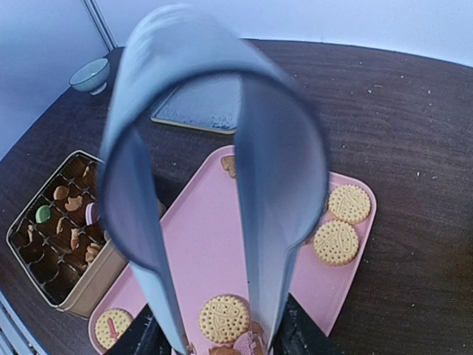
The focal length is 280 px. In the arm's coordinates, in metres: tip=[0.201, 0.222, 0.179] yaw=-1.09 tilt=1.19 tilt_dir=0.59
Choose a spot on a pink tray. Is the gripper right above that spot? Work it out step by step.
Pink tray: at (202, 221)
Going straight down, the gripper lands at: (270, 341)
Gap right in the picture: about -0.067 m
Gap up in the picture: about 0.141 m
Picture right, in the arm's axes = (cos(yaw), sin(yaw)) = (cos(-1.09), sin(-1.09)) = (0.462, -0.887)
Picture up, in the arm's axes = (-sin(yaw), cos(yaw)) = (0.887, 0.462)
Move = gap right * picture right + gap up * picture up = -0.067 * (0.462, -0.887) + 0.141 * (0.887, 0.462) = (0.094, 0.125) m
Goal = tip + move = (0.201, 0.222) + (0.094, 0.125) = (0.295, 0.347) m
Length of the move = sqrt(0.094^2 + 0.125^2) = 0.156 m
Lined up (within 0.02 m)? 0.156 >= 0.02, so no
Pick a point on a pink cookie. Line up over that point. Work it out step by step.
Pink cookie: at (90, 208)
Going straight down, the gripper lands at: (270, 341)
Gap right in the picture: about -0.196 m
Gap up in the picture: about 0.146 m
Picture right, in the arm's axes = (cos(yaw), sin(yaw)) = (cos(-1.09), sin(-1.09)) = (0.462, -0.887)
Picture up, in the arm's axes = (-sin(yaw), cos(yaw)) = (0.887, 0.462)
Move = gap right * picture right + gap up * picture up = -0.196 * (0.462, -0.887) + 0.146 * (0.887, 0.462) = (0.039, 0.241) m
Goal = tip + move = (0.201, 0.222) + (0.039, 0.241) = (0.240, 0.463) m
Length of the move = sqrt(0.039^2 + 0.241^2) = 0.244 m
Lined up before moving (within 0.02 m)? 0.244 >= 0.02, so no
